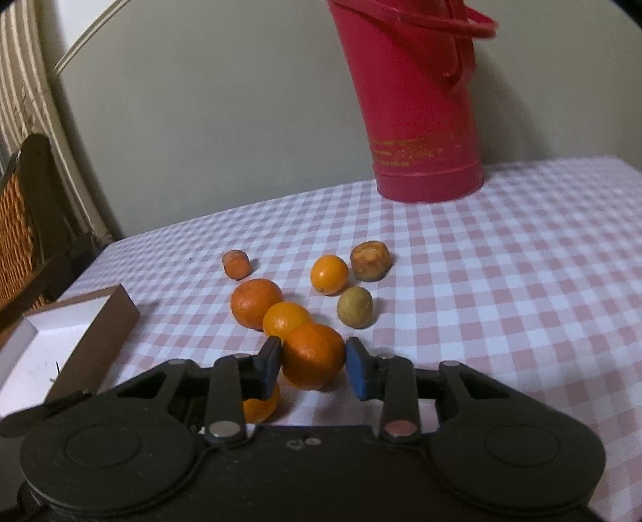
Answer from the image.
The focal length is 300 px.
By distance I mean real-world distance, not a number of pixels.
point x=379, y=23 to point x=315, y=229 straight line: 9.9 inches
closest between point x=315, y=229 and point x=345, y=158: point x=315, y=229
more distant: point x=191, y=346 or point x=315, y=338: point x=191, y=346
